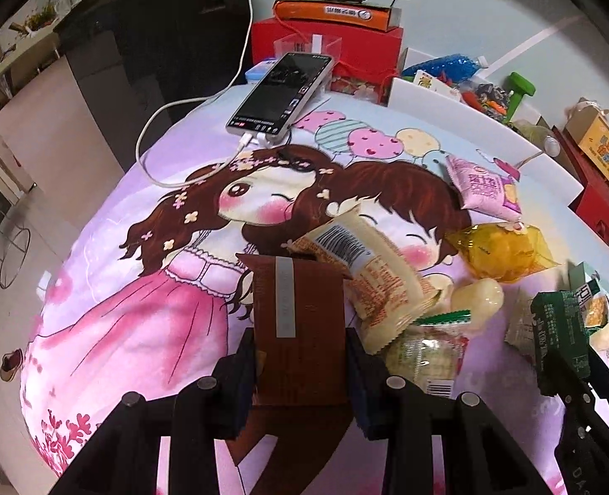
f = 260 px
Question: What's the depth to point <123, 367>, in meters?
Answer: About 0.142 meters.

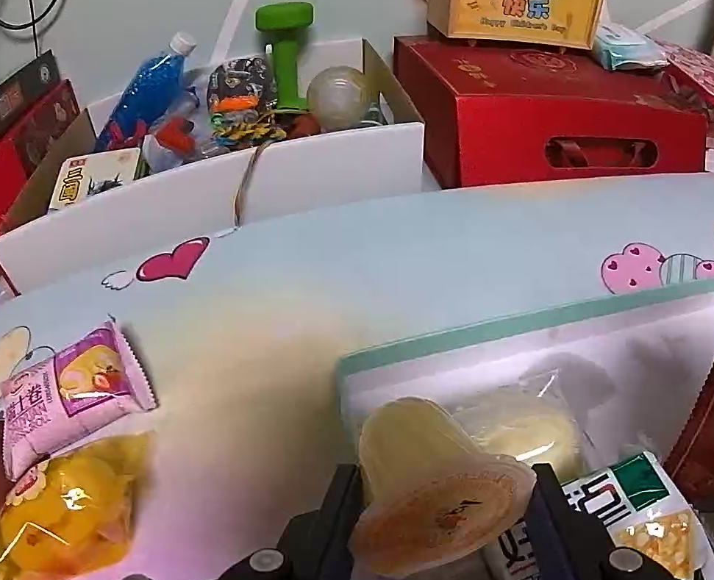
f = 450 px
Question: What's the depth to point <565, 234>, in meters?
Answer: About 0.302 meters.

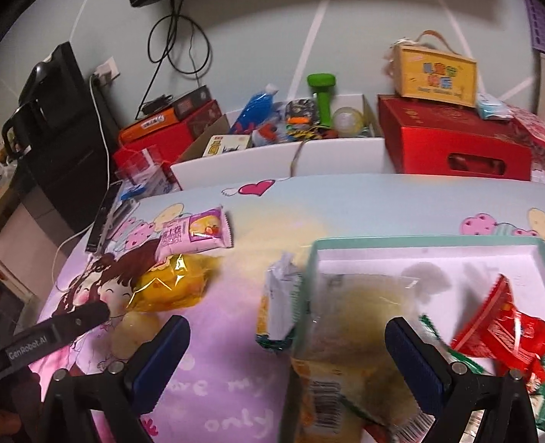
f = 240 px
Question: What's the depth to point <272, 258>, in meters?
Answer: About 0.259 meters.

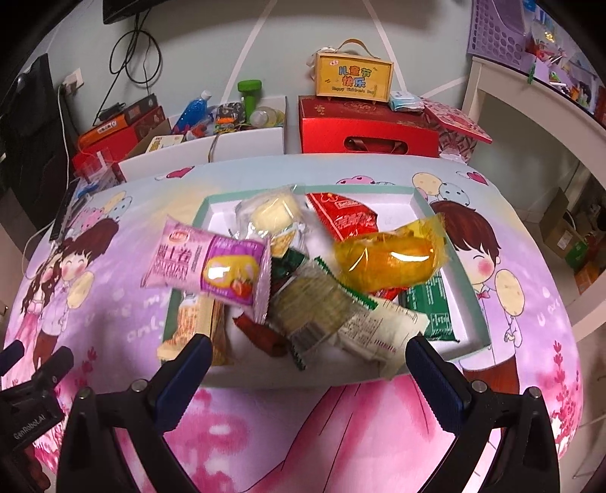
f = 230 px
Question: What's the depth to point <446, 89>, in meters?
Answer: About 0.511 meters.

